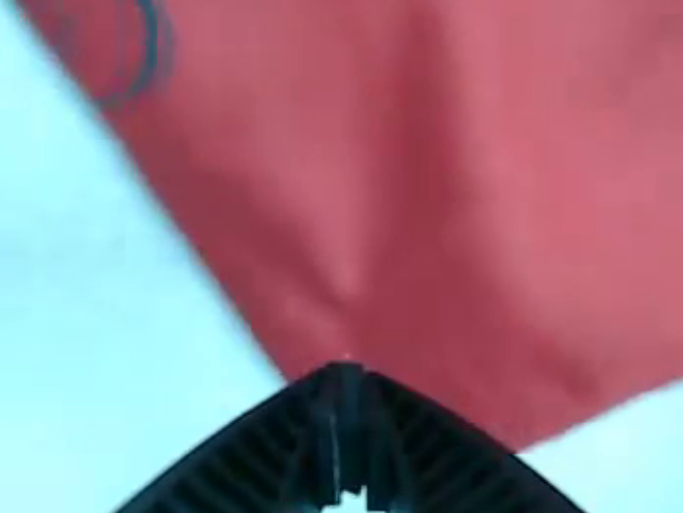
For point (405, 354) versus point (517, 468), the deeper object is point (405, 354).
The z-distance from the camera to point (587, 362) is 0.189 m.
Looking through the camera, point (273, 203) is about 0.180 m away.
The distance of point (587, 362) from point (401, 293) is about 0.043 m.
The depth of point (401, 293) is 0.189 m.
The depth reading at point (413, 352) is 0.193 m.
